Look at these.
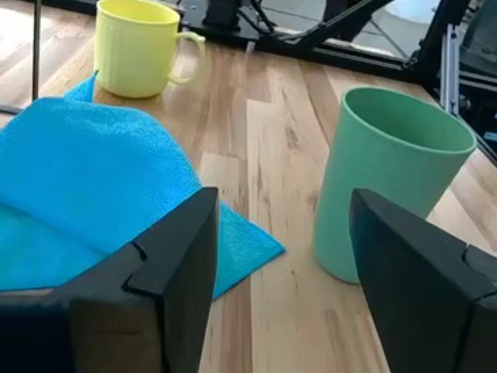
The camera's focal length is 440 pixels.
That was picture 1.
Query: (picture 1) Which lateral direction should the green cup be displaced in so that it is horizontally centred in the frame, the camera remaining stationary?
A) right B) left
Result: B
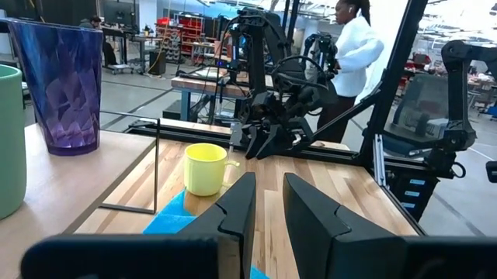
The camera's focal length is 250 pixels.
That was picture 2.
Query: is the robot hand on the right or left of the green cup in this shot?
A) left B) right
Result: B
